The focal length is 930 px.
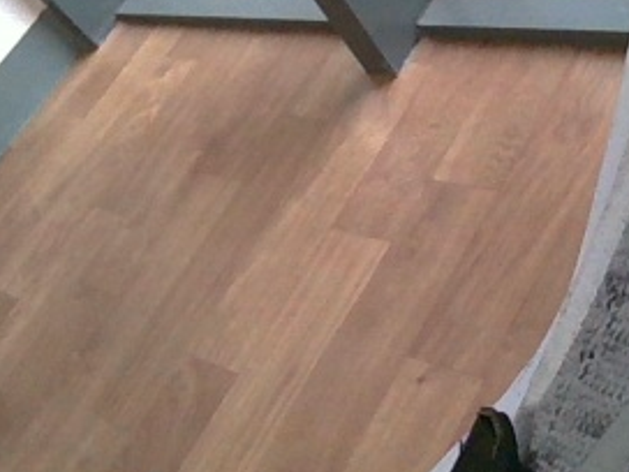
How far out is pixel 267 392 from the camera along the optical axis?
114.9cm

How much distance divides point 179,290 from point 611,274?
131.2 cm

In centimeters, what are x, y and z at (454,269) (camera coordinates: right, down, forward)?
(17.1, 4.1, 110.9)

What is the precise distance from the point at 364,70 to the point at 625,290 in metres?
1.422

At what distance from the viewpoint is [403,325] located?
1.098 metres

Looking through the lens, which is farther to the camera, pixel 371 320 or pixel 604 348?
pixel 371 320

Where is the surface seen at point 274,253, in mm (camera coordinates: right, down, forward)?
(-53, 25, 1313)

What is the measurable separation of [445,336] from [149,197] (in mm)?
706

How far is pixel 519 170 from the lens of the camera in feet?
3.800

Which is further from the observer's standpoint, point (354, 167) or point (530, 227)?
point (354, 167)

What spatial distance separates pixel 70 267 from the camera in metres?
1.579

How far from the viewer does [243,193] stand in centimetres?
145.2

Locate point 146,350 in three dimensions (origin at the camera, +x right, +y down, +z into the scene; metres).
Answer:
(-0.230, 0.160, 1.330)

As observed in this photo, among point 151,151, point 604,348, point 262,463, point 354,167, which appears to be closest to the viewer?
point 604,348

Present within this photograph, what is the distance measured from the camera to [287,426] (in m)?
1.094

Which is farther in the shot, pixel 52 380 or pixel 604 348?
pixel 52 380

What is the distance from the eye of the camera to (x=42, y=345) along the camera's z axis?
1475 mm

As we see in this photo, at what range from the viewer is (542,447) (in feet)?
0.276

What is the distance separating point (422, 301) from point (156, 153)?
2.410 ft

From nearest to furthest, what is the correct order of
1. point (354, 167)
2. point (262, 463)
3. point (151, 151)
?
point (262, 463)
point (354, 167)
point (151, 151)

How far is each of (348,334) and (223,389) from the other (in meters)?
0.182

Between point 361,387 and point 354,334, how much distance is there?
0.082m

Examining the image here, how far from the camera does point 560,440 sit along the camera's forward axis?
0.273 ft
